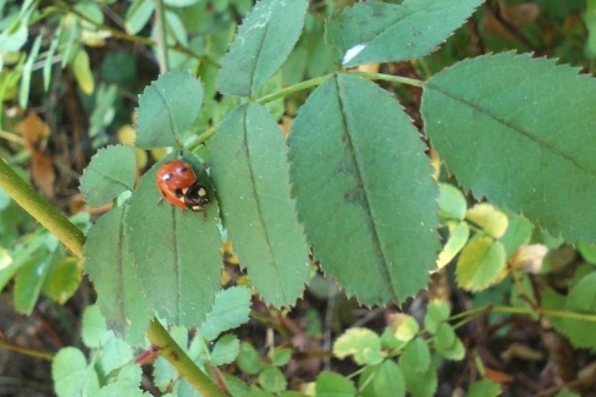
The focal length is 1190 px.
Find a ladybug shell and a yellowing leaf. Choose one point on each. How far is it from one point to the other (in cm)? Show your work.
Ladybug shell: at (181, 186), depth: about 16.5 cm
Yellowing leaf: at (480, 264), depth: about 22.7 cm
Gap across the image: about 5.6 cm
Depth gap = 22.7 - 16.5 = 6.2 cm
Total distance = sqrt(gap across the image^2 + depth gap^2) = sqrt(5.6^2 + 6.2^2) = 8.4 cm
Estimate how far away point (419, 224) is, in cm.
15.1
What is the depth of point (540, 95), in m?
0.154
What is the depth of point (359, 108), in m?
0.158
